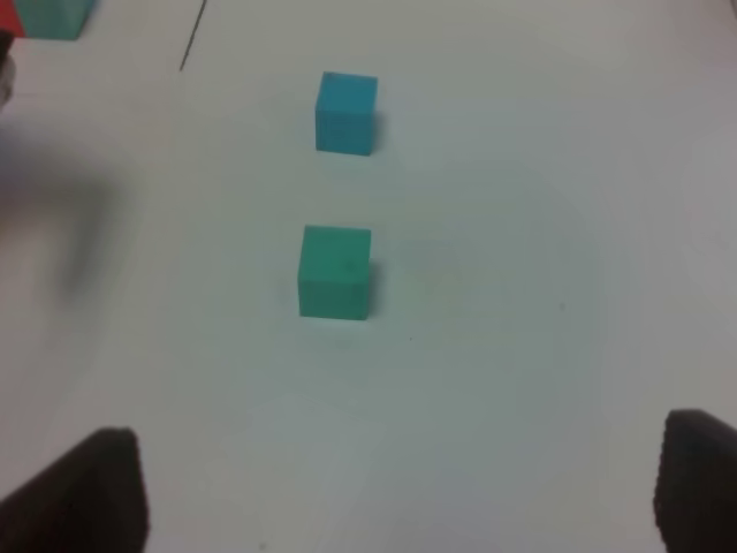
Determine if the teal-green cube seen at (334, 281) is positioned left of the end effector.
yes

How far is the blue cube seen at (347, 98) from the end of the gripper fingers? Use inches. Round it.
16 inches

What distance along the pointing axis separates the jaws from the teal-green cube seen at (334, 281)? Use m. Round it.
0.26 metres

